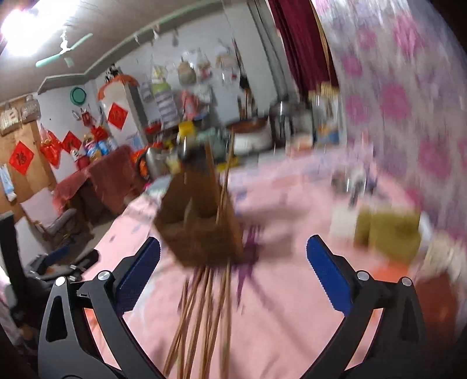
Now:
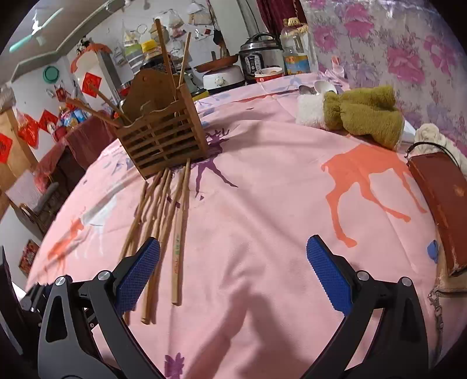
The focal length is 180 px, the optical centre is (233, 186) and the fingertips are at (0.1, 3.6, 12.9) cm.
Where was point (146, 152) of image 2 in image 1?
[186, 250]
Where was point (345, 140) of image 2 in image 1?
[369, 260]
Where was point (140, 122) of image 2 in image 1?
[185, 232]
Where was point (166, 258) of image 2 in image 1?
[214, 357]
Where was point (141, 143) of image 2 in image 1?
[183, 242]
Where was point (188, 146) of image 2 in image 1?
[228, 252]
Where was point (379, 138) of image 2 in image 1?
[398, 257]
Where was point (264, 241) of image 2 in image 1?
[292, 356]
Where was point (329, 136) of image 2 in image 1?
[357, 252]
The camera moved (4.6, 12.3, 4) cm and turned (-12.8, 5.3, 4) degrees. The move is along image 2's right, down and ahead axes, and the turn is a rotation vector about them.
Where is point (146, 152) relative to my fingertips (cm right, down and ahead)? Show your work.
Match in image 1: (186, 250)
Lens distortion: too large to triangulate
Estimated depth ≈ 29.7 cm
Right of the camera ≈ -16.0 cm
Down from the camera ≈ -6.2 cm
From the fingertips = (right, down, depth) - fingertips = (-16.0, -6.2, 29.7) - (0.1, 3.6, 12.9) = (-16.1, -9.8, 16.8) cm
Is that point where the fingertips would close? no
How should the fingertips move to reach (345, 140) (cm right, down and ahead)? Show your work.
Match in image 1: (369, 260)
Lens distortion: too large to triangulate
Estimated depth ≈ 21.9 cm
Right of the camera ≈ 16.2 cm
Down from the camera ≈ -6.7 cm
From the fingertips = (right, down, depth) - fingertips = (16.2, -6.7, 21.9) - (0.1, 3.6, 12.9) = (16.1, -10.3, 9.0) cm
Is that point where the fingertips would close? no
